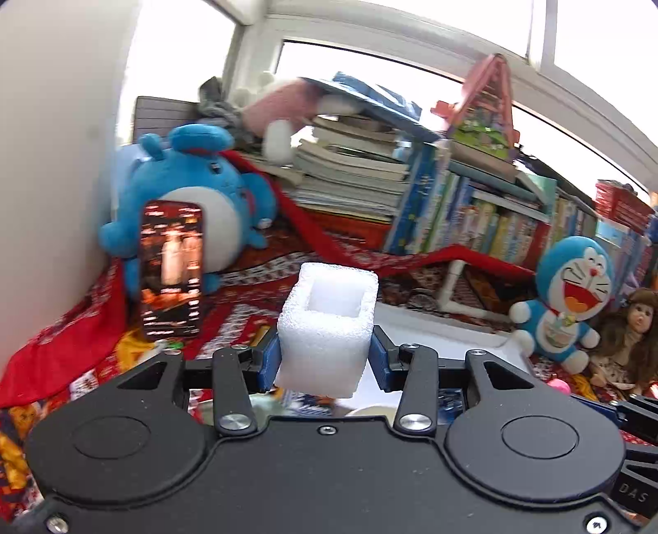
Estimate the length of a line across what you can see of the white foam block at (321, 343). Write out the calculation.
True span ≈ 7.1 cm
Opposite edges: (314, 395), (334, 265)
Span in pixels = √((334 − 314)² + (395 − 265)²) = 132 px
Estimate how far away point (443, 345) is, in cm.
44.7
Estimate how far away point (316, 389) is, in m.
0.145
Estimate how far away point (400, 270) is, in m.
0.533
